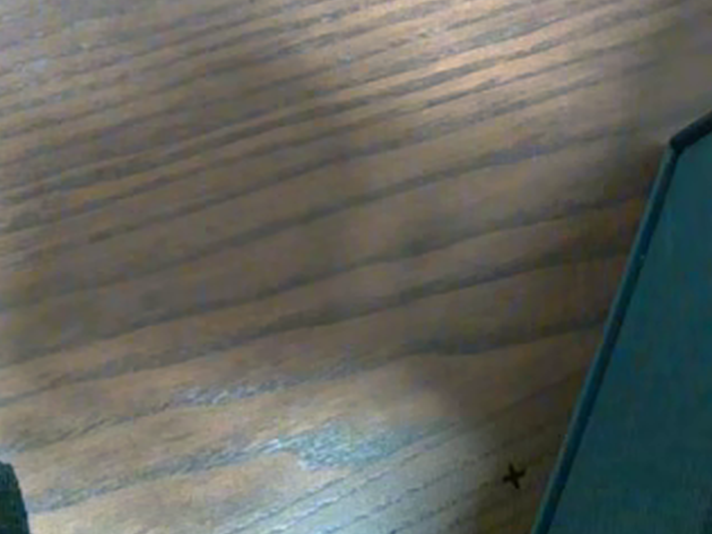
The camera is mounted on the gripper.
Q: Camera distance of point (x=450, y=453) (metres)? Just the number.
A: 0.185
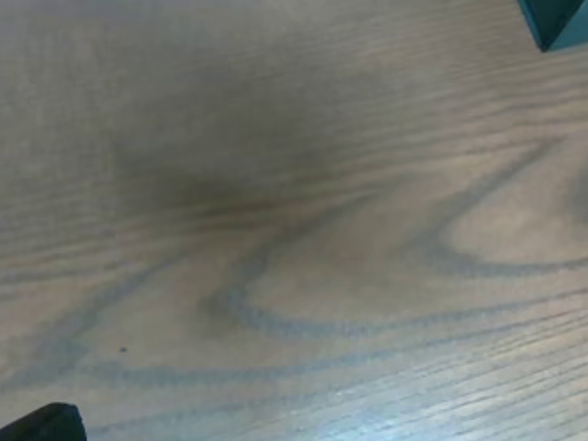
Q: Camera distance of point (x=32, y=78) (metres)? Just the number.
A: 0.338
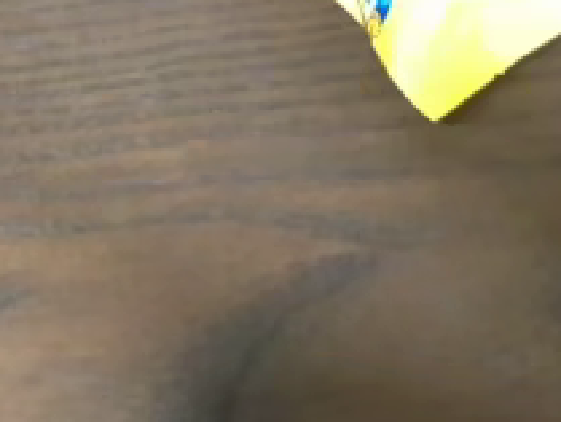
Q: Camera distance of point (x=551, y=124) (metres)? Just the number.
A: 0.208
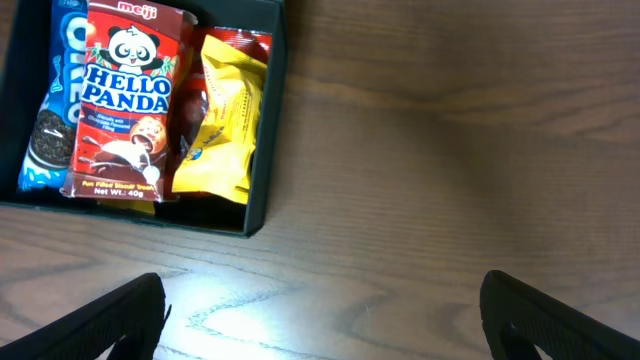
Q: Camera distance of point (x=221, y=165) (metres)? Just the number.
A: 0.229
